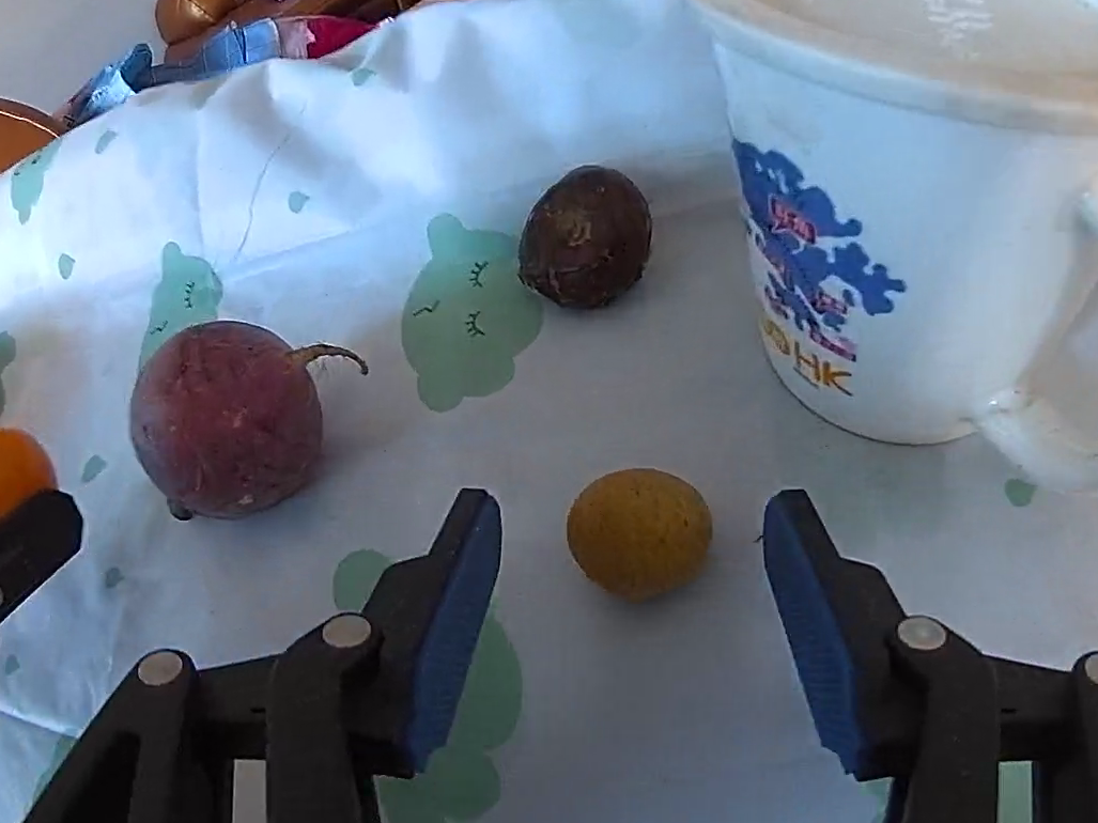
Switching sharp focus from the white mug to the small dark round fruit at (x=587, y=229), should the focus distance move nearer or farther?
farther
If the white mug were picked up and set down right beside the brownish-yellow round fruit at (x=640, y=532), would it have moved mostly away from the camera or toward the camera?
away from the camera
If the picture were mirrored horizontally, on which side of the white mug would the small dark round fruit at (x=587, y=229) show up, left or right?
right
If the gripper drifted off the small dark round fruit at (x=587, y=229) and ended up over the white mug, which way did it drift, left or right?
right
